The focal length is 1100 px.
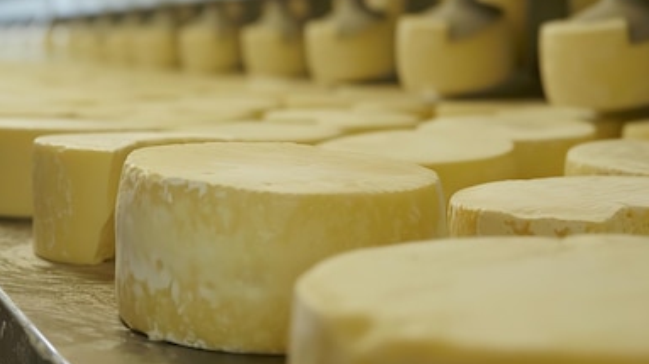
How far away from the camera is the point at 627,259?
1.65 ft

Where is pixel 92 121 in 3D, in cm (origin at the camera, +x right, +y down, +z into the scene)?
(-28, -7, 133)

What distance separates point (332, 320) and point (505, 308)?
0.22 feet

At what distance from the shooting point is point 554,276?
474 millimetres

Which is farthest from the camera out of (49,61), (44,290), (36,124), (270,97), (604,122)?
(49,61)

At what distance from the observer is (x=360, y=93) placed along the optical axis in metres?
2.19

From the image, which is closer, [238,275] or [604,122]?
[238,275]

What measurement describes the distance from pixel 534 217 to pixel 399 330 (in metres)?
0.26

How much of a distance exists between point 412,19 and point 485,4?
0.13 m

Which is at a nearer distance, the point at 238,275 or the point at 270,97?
the point at 238,275

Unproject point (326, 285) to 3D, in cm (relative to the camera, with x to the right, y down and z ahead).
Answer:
(0, 4, 47)

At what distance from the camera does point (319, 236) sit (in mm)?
648

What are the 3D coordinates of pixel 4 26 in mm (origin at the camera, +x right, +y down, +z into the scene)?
(-1961, -955, 6685)

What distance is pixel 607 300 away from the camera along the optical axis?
438mm

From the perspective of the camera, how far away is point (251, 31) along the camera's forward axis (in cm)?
289

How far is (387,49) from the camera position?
2.42m

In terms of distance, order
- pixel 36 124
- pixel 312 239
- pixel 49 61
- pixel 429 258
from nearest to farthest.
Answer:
pixel 429 258 → pixel 312 239 → pixel 36 124 → pixel 49 61

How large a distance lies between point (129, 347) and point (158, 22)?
10.8 ft

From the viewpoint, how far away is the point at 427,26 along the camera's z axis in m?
1.92

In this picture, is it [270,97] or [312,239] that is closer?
[312,239]

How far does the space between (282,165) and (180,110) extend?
32.5 inches

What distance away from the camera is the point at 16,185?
115 cm

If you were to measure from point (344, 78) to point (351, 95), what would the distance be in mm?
296
